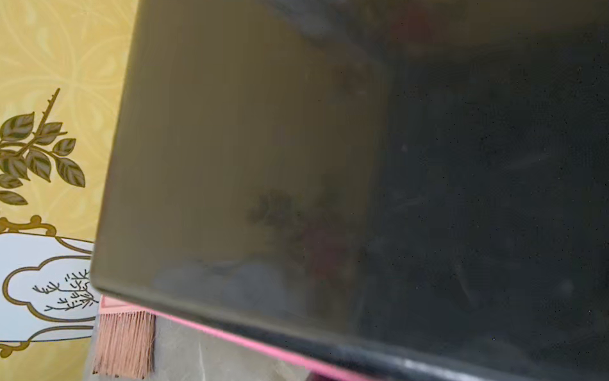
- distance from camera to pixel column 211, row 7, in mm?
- 106 millimeters
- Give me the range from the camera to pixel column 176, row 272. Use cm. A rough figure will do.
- 9 centimeters
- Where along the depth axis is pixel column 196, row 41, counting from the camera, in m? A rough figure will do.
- 0.11 meters
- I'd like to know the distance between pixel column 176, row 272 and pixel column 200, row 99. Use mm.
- 36 millimeters
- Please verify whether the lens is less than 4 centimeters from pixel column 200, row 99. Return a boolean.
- false
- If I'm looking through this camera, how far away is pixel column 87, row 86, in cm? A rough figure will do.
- 62 centimeters
